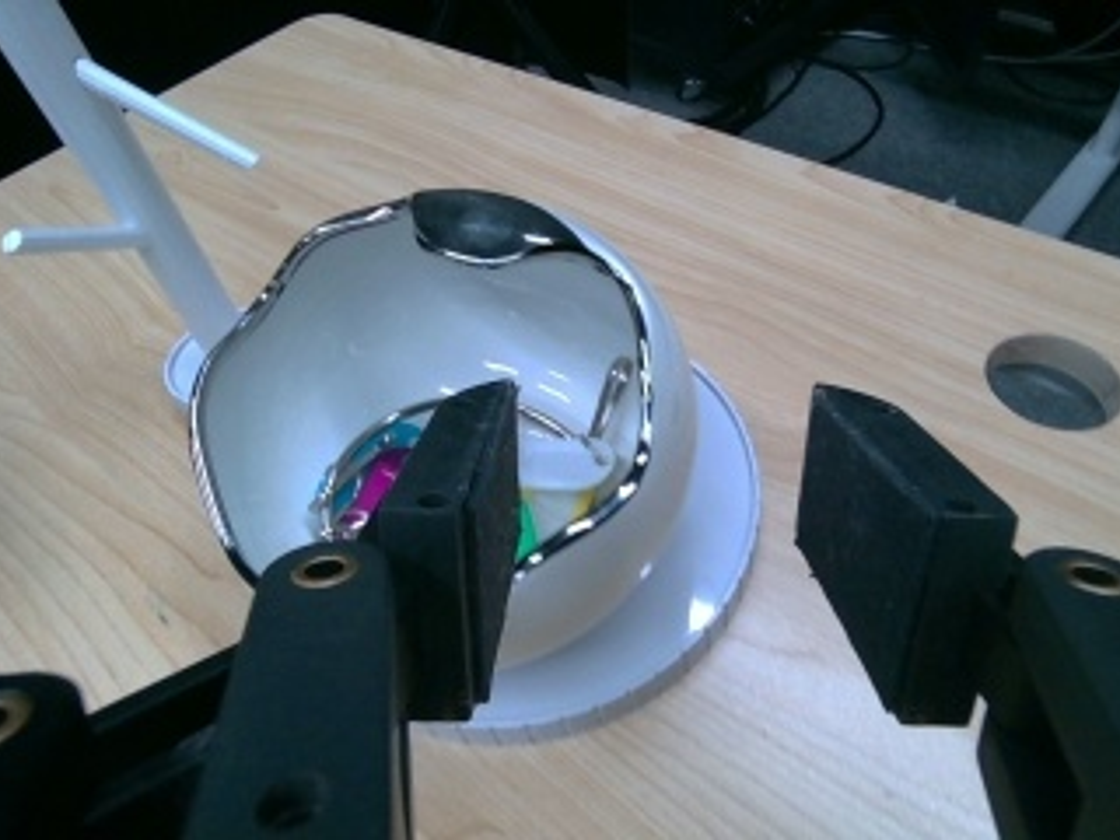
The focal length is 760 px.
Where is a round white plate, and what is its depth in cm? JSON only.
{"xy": [579, 687], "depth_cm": 22.1}
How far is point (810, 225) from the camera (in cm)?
36.2
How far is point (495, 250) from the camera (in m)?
0.186
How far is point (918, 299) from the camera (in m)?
0.327
